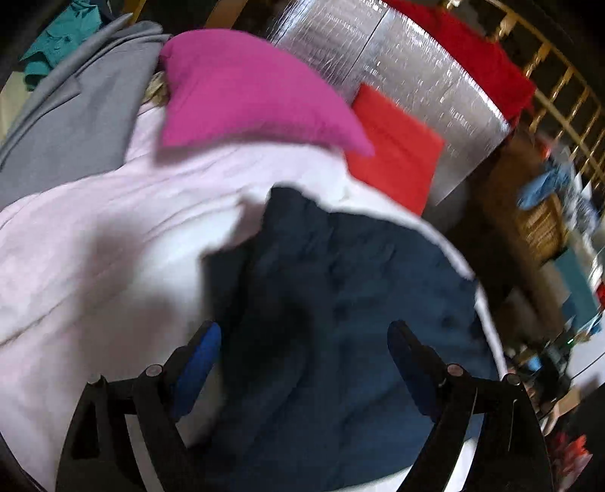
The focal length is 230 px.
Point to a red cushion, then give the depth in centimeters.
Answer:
(393,151), 65.6 centimeters

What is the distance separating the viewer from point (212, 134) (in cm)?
24.7

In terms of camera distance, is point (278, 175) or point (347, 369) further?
point (278, 175)

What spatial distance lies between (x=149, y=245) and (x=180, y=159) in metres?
0.192

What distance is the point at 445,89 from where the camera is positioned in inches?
22.18

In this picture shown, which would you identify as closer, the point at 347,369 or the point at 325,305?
the point at 347,369

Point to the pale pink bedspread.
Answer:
(95, 246)

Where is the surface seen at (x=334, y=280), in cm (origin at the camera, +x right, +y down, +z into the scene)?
(3.1, 2.0, 21.5)

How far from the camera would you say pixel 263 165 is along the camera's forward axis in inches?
14.76

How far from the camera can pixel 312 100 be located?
31.3 cm

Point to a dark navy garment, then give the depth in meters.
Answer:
(340, 303), 0.200 meters

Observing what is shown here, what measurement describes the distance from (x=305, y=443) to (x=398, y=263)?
0.210 metres

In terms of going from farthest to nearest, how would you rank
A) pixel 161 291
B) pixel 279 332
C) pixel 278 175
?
pixel 278 175 > pixel 161 291 > pixel 279 332

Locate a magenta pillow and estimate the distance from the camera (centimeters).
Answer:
(246, 91), 24.2 centimeters

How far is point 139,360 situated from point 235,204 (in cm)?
23.0

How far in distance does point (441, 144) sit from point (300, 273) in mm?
894

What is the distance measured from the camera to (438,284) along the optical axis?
0.275m

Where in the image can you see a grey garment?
[68,121]

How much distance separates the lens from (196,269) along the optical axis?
0.712ft

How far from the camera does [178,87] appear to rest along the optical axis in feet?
0.708

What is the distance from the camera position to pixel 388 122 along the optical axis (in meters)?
0.646

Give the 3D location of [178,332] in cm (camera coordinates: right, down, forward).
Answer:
(-10.6, 6.2, 17.2)

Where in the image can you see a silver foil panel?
(408, 68)
